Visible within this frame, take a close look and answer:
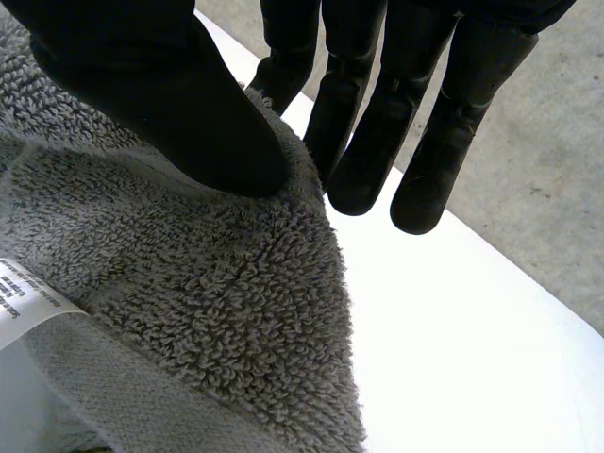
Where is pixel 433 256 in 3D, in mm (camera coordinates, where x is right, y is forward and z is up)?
(178, 489, -43)

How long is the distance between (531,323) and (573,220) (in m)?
0.205

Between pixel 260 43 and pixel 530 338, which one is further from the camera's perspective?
pixel 260 43

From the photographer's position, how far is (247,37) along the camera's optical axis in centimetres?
71.2

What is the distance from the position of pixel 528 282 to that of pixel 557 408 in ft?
0.954

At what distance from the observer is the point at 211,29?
2.322 feet

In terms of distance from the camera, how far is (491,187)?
0.589 m

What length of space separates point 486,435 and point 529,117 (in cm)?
46.4

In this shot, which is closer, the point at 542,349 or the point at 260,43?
the point at 542,349

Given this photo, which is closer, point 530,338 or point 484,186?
point 530,338

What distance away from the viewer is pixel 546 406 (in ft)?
1.027

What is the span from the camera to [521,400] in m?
0.304

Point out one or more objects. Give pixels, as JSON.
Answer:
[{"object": "label", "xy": [24, 293]}]

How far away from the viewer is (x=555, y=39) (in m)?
0.503

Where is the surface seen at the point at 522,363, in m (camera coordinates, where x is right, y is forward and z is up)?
(0.218, 0.359, -0.137)

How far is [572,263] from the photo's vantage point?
22.21 inches

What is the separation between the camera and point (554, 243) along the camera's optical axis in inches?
22.37

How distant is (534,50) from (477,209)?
9.46 inches
